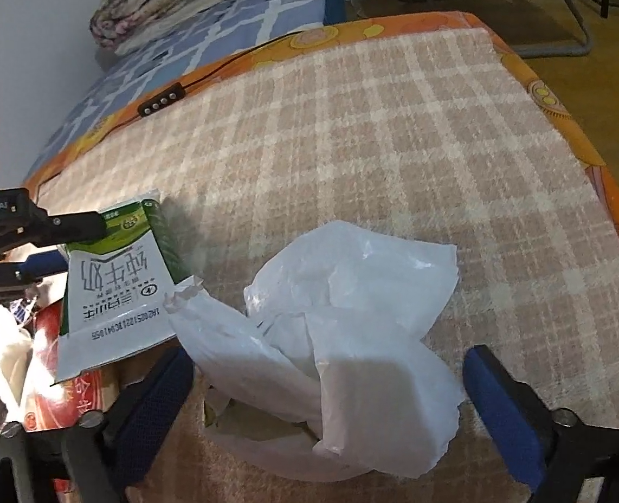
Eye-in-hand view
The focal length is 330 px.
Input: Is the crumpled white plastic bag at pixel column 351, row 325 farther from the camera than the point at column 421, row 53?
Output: No.
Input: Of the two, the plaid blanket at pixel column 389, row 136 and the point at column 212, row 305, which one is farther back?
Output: The plaid blanket at pixel column 389, row 136.
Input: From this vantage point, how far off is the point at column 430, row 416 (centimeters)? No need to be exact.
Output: 8 cm.
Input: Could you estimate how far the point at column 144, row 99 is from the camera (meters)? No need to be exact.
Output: 0.43 m.
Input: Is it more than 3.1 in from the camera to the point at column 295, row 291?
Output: Yes.
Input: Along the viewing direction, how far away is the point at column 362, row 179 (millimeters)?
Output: 189 mm.
